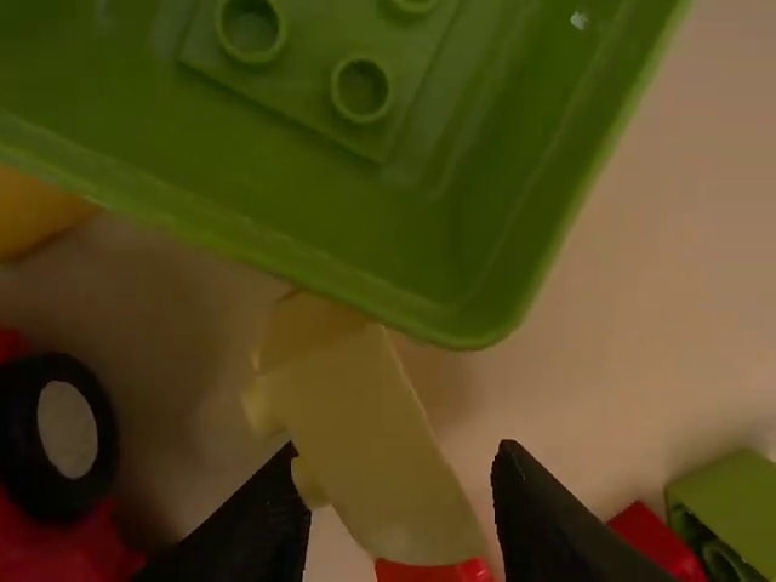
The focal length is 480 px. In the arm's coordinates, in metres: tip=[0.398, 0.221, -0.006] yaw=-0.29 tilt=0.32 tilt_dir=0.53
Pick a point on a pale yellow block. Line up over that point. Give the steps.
Pale yellow block: pixel (363, 437)
Spot straight below the gripper: (400, 467)
Offset right in the image ≈ -0.010 m
Offset up in the image ≈ 0.020 m
Image right, in the arm's axes = (cos(yaw), sin(yaw)) = (cos(-0.29), sin(-0.29)) = (0.958, -0.286)
Image up, in the arm's axes = (-sin(yaw), cos(yaw)) = (0.286, 0.958)
Move = offset right × image right + offset up × image up = -0.010 × (0.958, -0.286) + 0.020 × (0.286, 0.958) = (-0.004, 0.022) m
Goal = tip + move = (0.398, 0.221) + (-0.004, 0.022) = (0.394, 0.243) m
Distance to move = √((-0.004)² + 0.022²) = 0.022 m
Lined up already (within 0.02 m)? 0.022 ≥ 0.02, so no
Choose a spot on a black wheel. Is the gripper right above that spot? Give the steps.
Black wheel: pixel (66, 432)
Spot straight below the gripper: (400, 467)
Offset right in the image ≈ -0.058 m
Offset up in the image ≈ 0.015 m
Image right, in the arm's axes = (cos(yaw), sin(yaw)) = (cos(-0.29), sin(-0.29)) = (0.958, -0.286)
Image up, in the arm's axes = (-sin(yaw), cos(yaw)) = (0.286, 0.958)
Move = offset right × image right + offset up × image up = -0.058 × (0.958, -0.286) + 0.015 × (0.286, 0.958) = (-0.051, 0.031) m
Goal = tip + move = (0.398, 0.221) + (-0.051, 0.031) = (0.347, 0.252) m
Distance to move = √((-0.051)² + 0.031²) = 0.060 m
Lined up (within 0.02 m)? 0.060 ≥ 0.02, so no
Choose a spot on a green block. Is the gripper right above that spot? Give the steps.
Green block: pixel (735, 503)
Spot straight below the gripper: (400, 467)
Offset right in the image ≈ 0.090 m
Offset up in the image ≈ -0.025 m
Image right, in the arm's axes = (cos(yaw), sin(yaw)) = (cos(-0.29), sin(-0.29)) = (0.958, -0.286)
Image up, in the arm's axes = (-sin(yaw), cos(yaw)) = (0.286, 0.958)
Move = offset right × image right + offset up × image up = 0.090 × (0.958, -0.286) + (-0.025) × (0.286, 0.958) = (0.079, -0.050) m
Goal = tip + move = (0.398, 0.221) + (0.079, -0.050) = (0.477, 0.171) m
Distance to move = √(0.079² + (-0.050)²) = 0.093 m
Lined up (within 0.02 m)? 0.093 ≥ 0.02, so no
